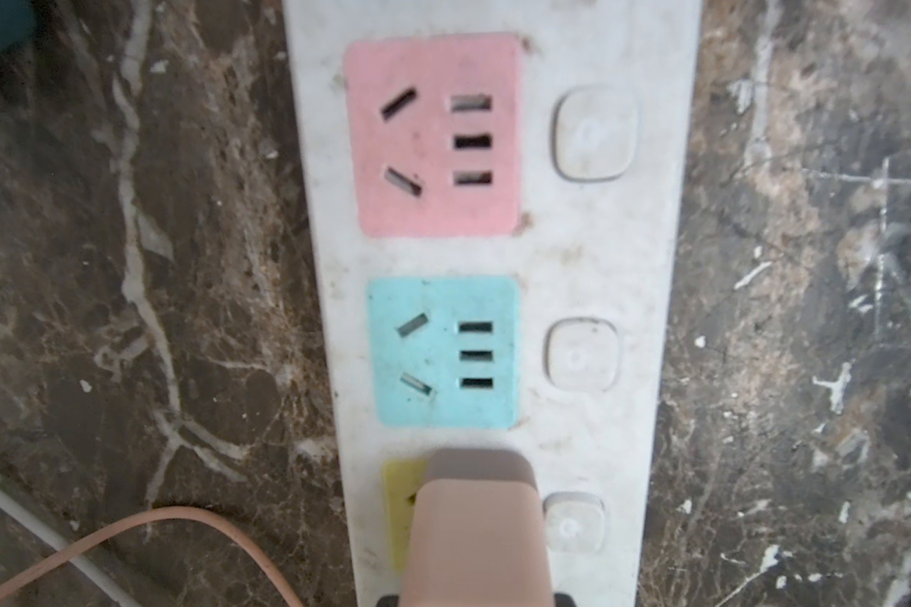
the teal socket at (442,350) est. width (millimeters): 34
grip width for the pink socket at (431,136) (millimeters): 33
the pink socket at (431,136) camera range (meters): 0.09
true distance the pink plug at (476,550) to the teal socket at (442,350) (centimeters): 4
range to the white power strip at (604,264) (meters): 0.10
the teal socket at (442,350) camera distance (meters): 0.10
